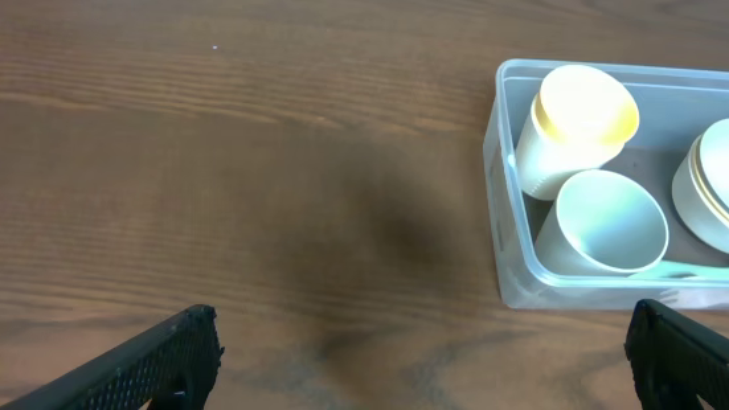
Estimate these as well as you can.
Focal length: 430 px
### How far from the tips of my gripper is the container at [686, 98]? A rough figure will do.
approximately 38 cm

